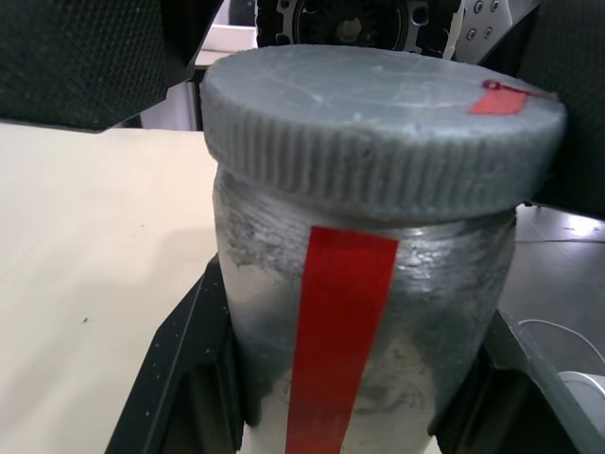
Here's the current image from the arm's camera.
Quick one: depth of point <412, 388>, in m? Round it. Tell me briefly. About 0.06 m.
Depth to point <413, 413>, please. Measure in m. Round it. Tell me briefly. 0.06 m or so.
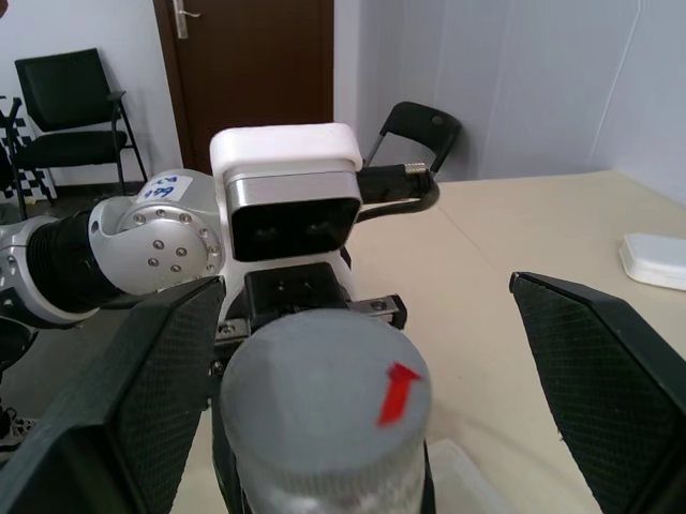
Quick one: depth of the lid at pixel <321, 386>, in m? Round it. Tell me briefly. About 0.08 m.
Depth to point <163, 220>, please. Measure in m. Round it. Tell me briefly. 0.22 m or so.
